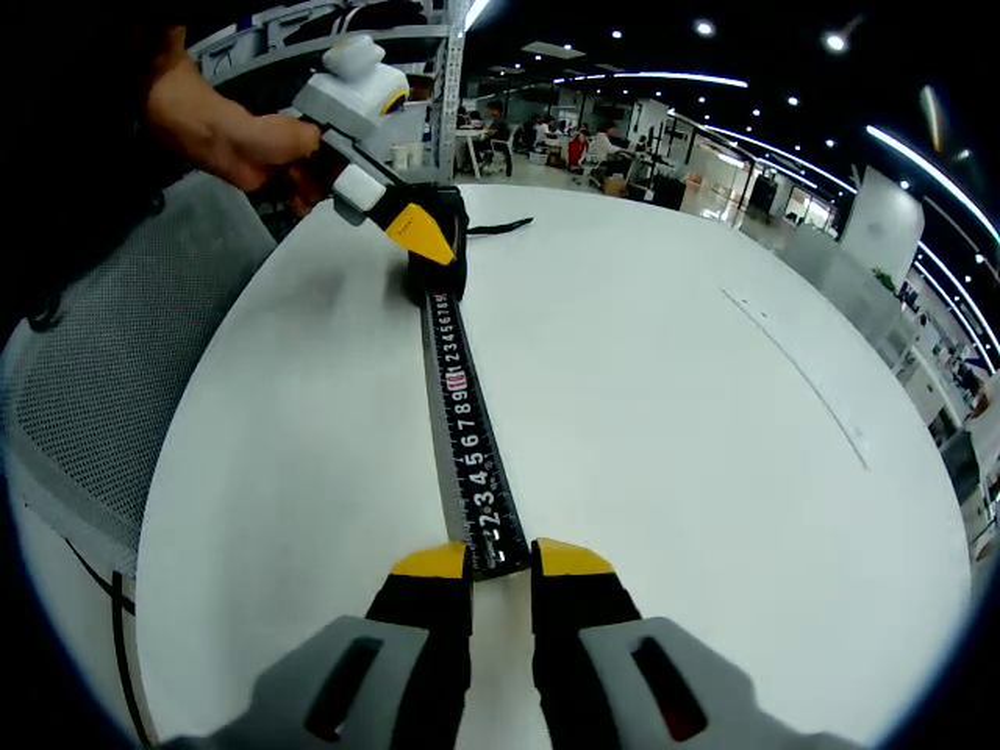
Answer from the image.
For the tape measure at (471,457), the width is 2.6 cm.
